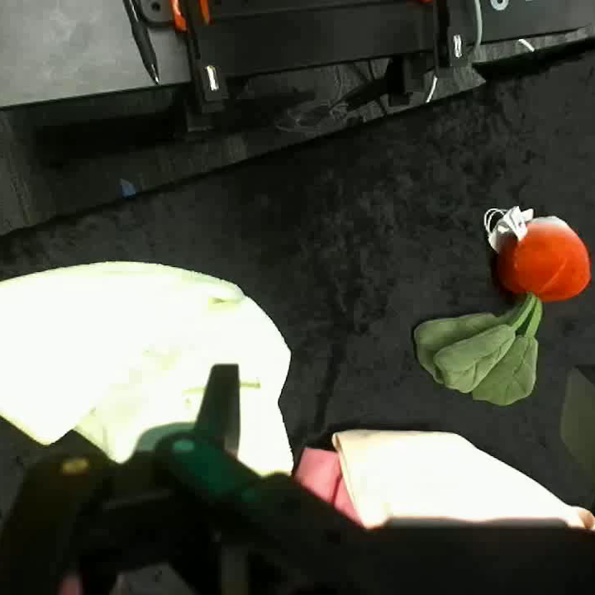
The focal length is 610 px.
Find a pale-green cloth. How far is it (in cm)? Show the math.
Location: (90, 347)
Opposite edges: (84, 437), (98, 263)
Apparent size = √((98 − 84)² + (437 − 263)²) = 175 px
Actual size ≈ 14.4 cm
Depth = focal length × actual size / apparent size = 610 × 14.4 / 175 = 50.2 cm
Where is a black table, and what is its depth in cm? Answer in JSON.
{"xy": [354, 199], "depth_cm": 54.5}
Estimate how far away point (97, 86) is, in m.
0.50
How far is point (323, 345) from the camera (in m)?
0.55
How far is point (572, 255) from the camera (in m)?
0.53
